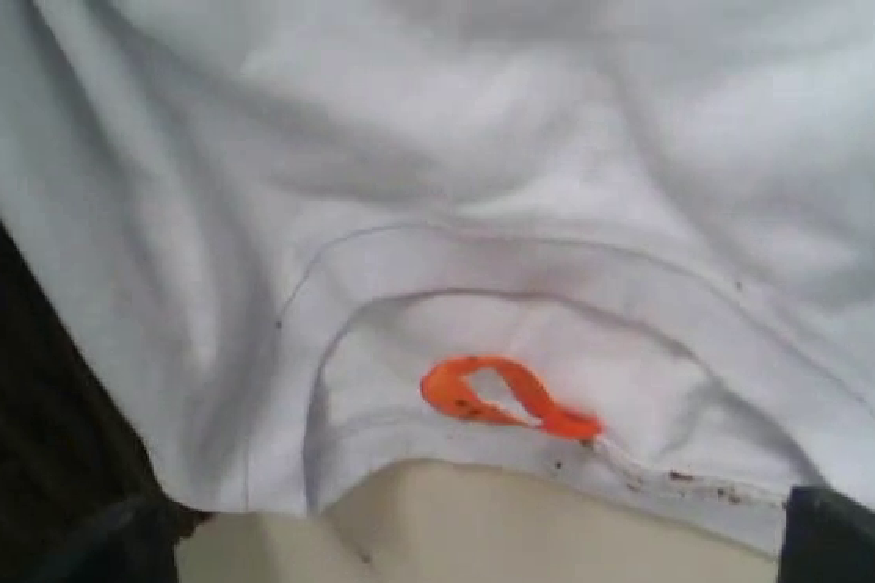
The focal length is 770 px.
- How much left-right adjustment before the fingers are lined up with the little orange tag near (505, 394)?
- Right: 0.3 in
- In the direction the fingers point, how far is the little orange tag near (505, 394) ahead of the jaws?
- Approx. 3.6 in
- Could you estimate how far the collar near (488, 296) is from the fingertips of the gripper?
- Approx. 3.7 in
